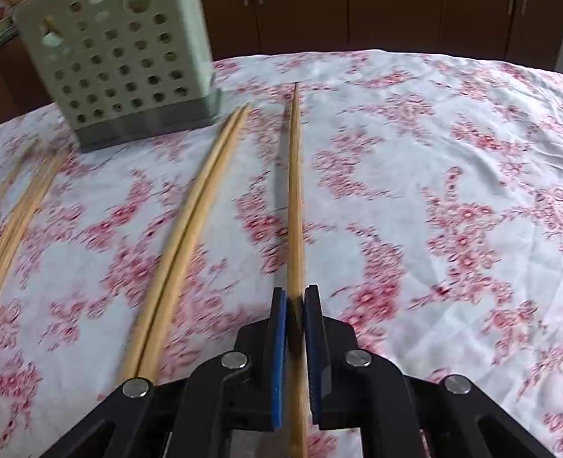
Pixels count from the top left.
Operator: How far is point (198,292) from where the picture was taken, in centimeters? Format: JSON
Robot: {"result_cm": 13.9}
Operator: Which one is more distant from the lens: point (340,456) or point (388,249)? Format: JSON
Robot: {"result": "point (388,249)"}
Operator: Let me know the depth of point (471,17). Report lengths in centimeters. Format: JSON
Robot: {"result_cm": 97.4}
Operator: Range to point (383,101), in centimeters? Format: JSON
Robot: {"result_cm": 22.4}
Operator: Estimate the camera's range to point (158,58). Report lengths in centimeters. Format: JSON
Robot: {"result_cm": 17.9}
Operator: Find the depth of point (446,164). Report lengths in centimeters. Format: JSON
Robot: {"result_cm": 17.4}
